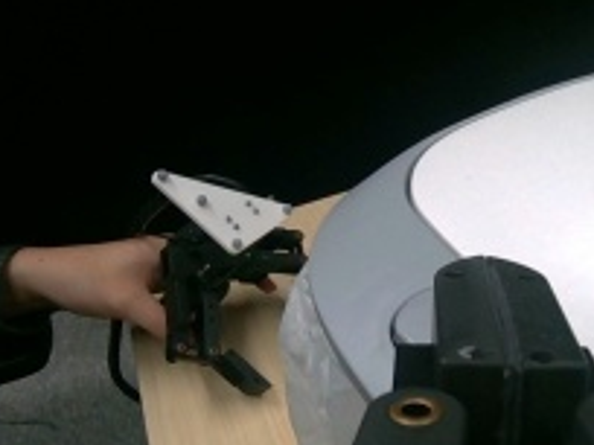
- straight-line distance pixel (269, 411) to pixel (33, 385) (inches): 45.3
- distance from camera to pixel (164, 271) (inches): 18.3
- est. distance pixel (321, 280) to pixel (487, 289) (inches): 2.8
- distance camera to pixel (487, 289) (inches): 3.7
- measured depth of pixel (138, 274) (inches): 18.4
- pixel (269, 411) observed depth (inches): 17.3
- distance pixel (138, 274) to pixel (324, 274) (inches): 12.9
- camera range to pixel (33, 385) (inches): 56.7
